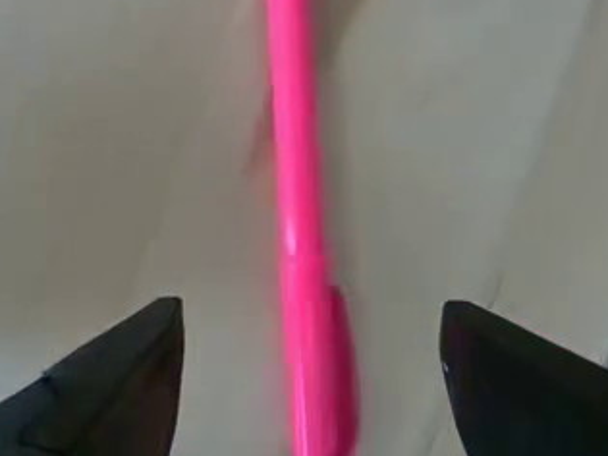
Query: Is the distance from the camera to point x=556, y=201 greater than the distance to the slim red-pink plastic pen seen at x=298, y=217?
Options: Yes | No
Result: Yes
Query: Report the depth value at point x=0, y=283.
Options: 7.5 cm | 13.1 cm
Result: 13.1 cm
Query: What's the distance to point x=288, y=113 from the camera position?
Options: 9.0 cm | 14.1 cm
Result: 14.1 cm
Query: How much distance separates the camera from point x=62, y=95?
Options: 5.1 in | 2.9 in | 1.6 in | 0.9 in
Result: 5.1 in
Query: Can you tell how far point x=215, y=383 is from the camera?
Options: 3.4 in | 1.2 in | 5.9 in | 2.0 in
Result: 5.9 in
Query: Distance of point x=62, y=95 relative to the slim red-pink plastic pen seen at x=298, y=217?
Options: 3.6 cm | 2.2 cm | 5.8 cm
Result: 5.8 cm
